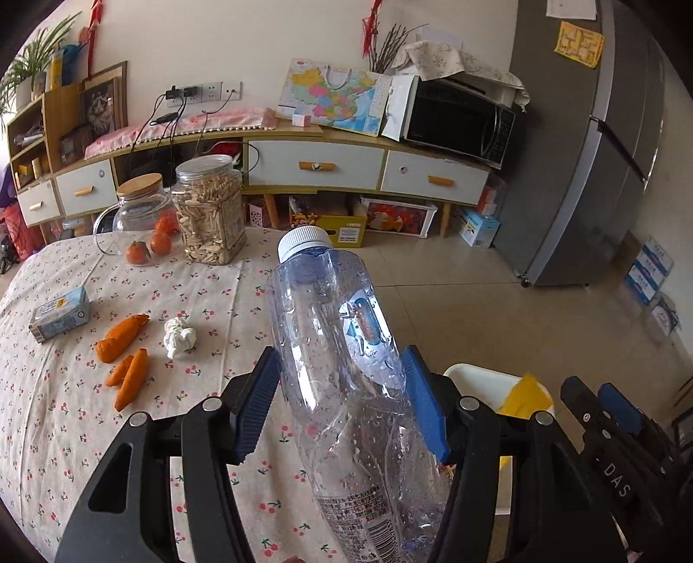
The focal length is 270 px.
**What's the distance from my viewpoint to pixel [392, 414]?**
9.7 centimetres

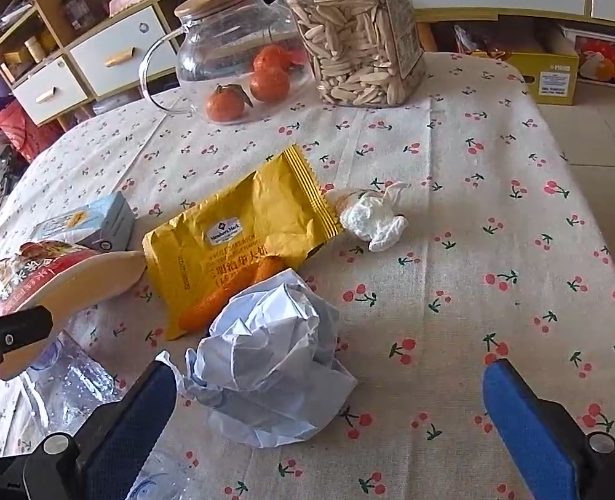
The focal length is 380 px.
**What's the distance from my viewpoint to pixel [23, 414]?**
21.9 centimetres

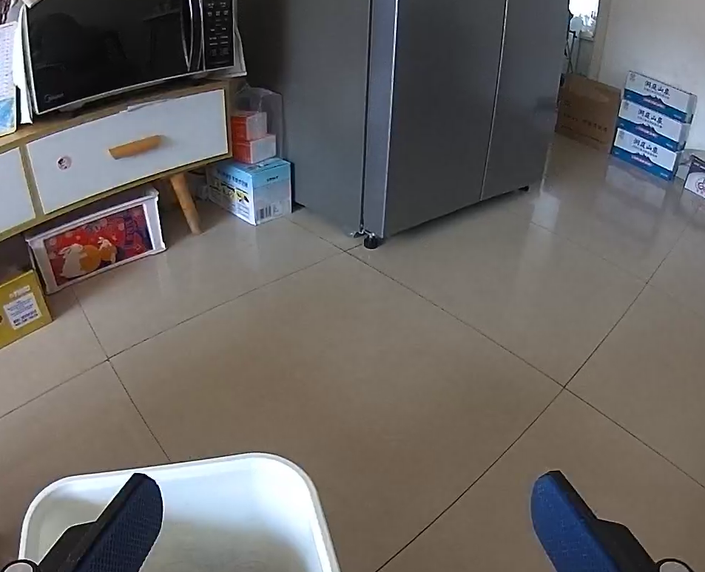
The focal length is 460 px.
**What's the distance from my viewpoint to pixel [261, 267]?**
102.2 centimetres

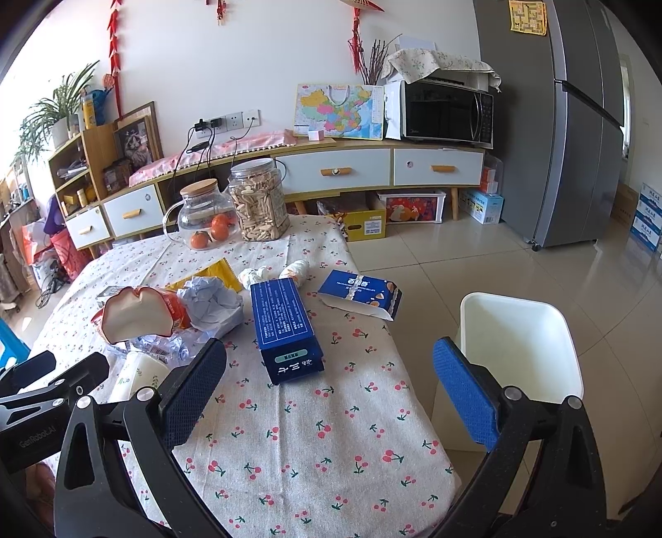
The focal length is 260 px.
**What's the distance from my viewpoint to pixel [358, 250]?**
102.8 centimetres

